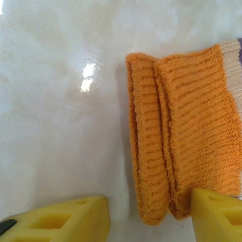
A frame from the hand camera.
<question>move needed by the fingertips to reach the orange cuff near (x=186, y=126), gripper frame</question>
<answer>0.7 inches right, 1.3 inches up, 0.3 inches forward</answer>
